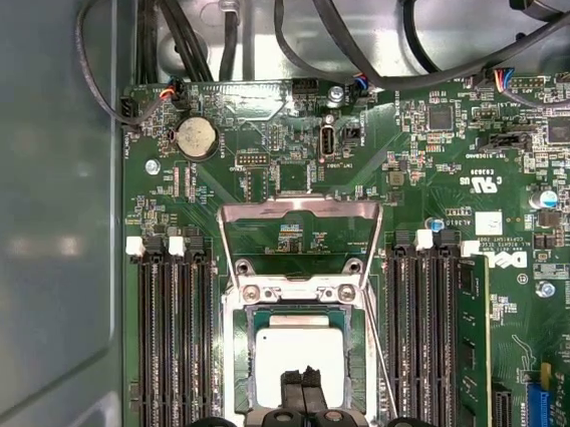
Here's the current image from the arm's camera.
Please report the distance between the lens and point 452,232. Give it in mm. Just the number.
183
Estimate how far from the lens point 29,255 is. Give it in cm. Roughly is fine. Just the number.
13
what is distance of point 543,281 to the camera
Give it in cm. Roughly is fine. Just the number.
20
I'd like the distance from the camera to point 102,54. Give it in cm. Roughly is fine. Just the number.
19
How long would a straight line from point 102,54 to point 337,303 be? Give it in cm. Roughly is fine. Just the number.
17
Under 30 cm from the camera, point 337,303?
yes
